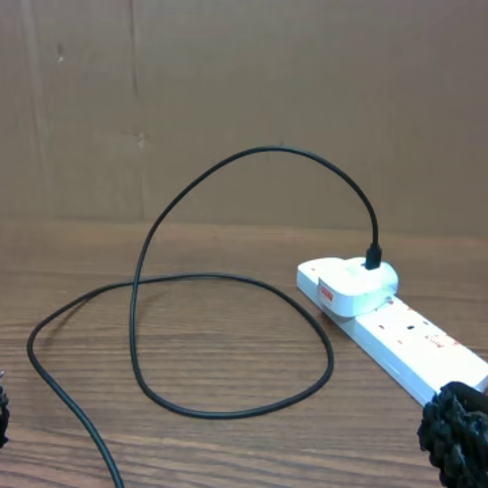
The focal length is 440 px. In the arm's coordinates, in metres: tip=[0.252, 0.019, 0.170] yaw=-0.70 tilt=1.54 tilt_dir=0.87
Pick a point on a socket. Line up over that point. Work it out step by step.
Socket: pixel (399, 332)
Spot straight below the gripper: below the image
Gap right in the image: about 0.146 m
Gap up in the image: about 0.226 m
Image right, in the arm's axes = (cos(yaw), sin(yaw)) = (cos(-0.70), sin(-0.70)) = (0.765, -0.644)
Image up, in the arm's axes = (-sin(yaw), cos(yaw)) = (0.644, 0.765)
Move = gap right * image right + gap up * image up = 0.146 * (0.765, -0.644) + 0.226 * (0.644, 0.765) = (0.257, 0.079) m
Goal = tip + move = (0.252, 0.019) + (0.257, 0.079) = (0.509, 0.098) m
Distance to move = sqrt(0.257^2 + 0.079^2) = 0.269 m
Already lined up (within 0.02 m)? 0.269 >= 0.02, so no
